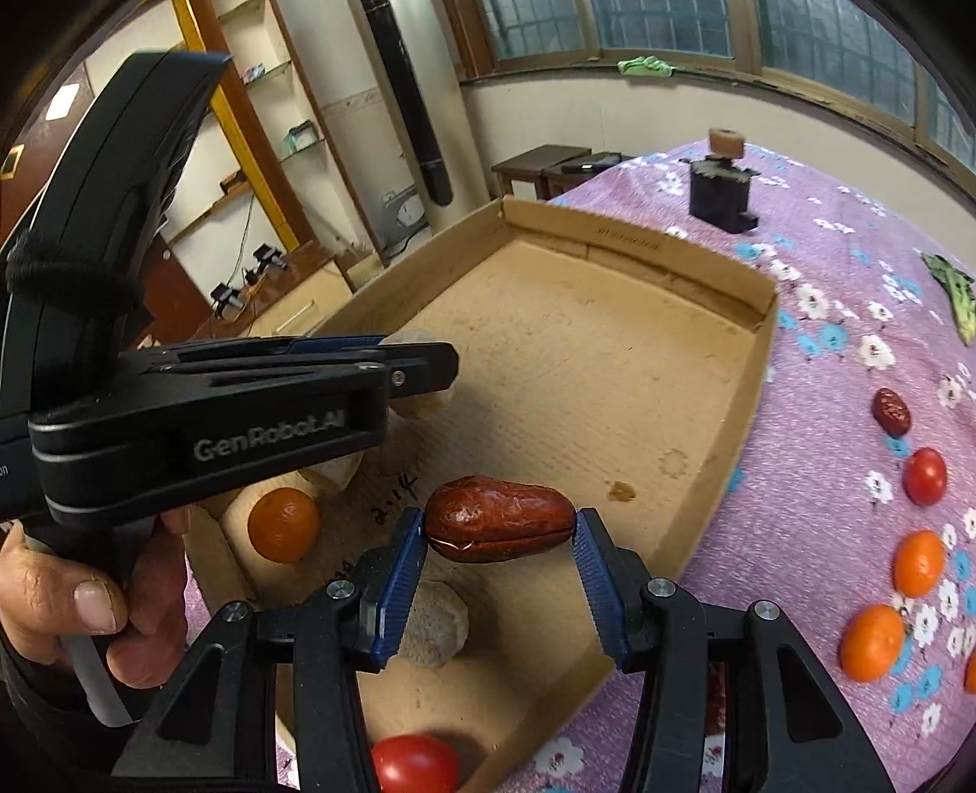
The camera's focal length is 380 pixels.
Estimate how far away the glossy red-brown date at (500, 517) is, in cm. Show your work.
Real size ≈ 2.6 cm
Edges: (500, 479), (500, 562)
Size in pixels = 562 - 479 = 83 px
Distance = focal length × real size / size in pixels = 380 × 2.6 / 83 = 11.9 cm
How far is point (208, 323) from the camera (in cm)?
139.3
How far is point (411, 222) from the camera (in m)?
1.920
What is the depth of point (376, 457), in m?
0.178
